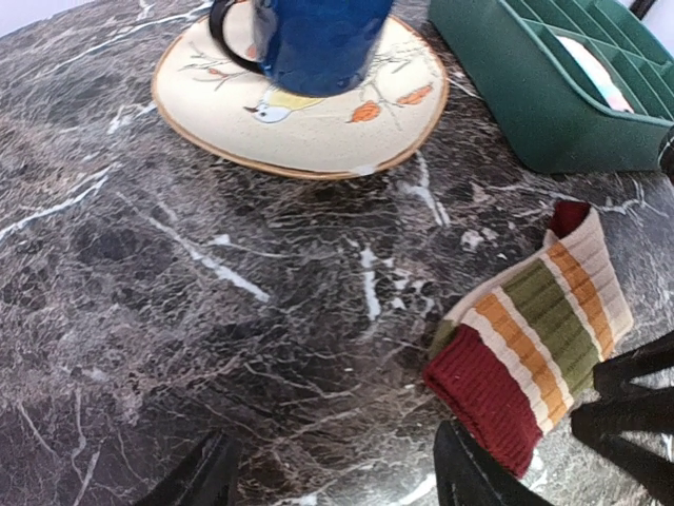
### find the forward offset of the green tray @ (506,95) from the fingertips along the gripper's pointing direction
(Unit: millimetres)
189

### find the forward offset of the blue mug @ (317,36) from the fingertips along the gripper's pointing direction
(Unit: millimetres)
145

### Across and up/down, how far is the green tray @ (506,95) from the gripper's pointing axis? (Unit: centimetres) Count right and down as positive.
12.6, -9.9

